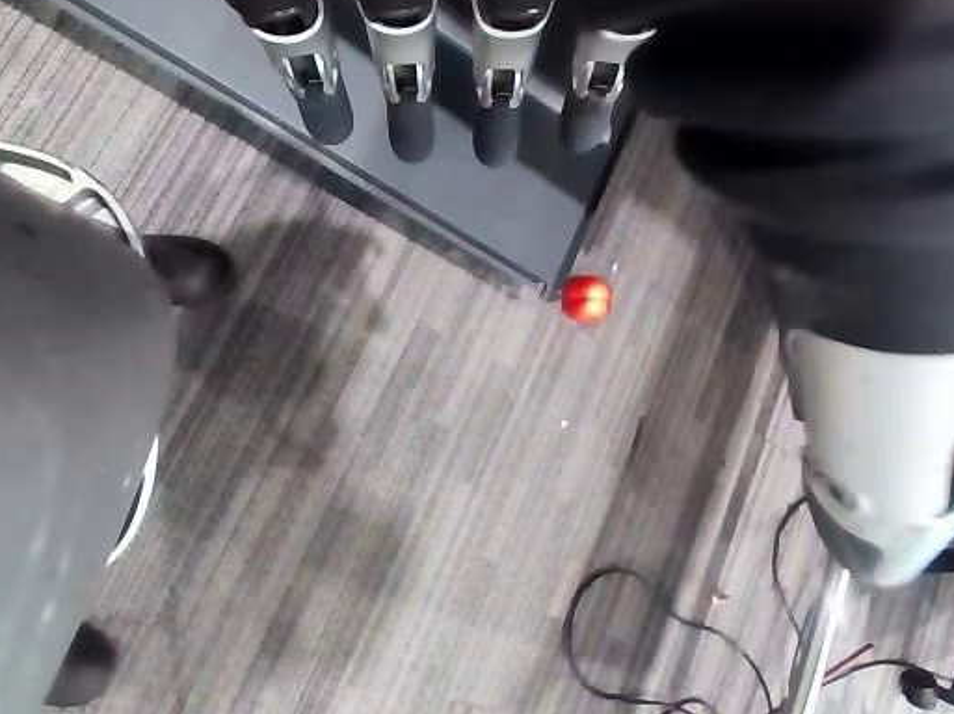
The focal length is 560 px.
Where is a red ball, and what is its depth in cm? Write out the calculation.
Location: (586, 300)
Edge pixels: (586, 274), (586, 324)
Apparent span = 324 - 274 = 50 px
Real span ≈ 5.7 cm
Distance from the camera = focal length × real span / apparent span = 560 × 5.7 / 50 = 63.8 cm
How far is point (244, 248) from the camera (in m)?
0.554
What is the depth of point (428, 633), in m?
0.620
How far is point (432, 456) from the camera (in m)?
0.619
